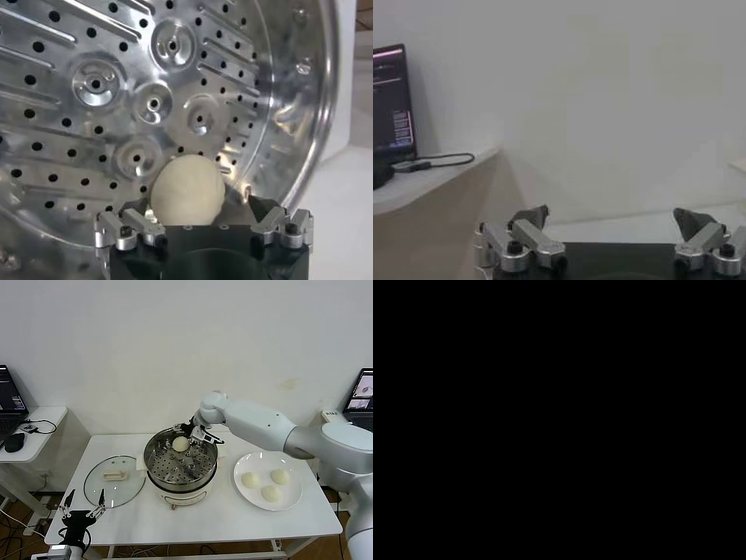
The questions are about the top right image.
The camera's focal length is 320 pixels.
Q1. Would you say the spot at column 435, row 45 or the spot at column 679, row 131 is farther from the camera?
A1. The spot at column 435, row 45

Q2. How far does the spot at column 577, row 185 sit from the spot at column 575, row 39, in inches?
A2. About 12.9 inches

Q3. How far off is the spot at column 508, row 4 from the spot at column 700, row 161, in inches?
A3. About 21.5 inches

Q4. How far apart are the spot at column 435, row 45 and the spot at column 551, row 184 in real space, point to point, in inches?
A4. About 16.5 inches

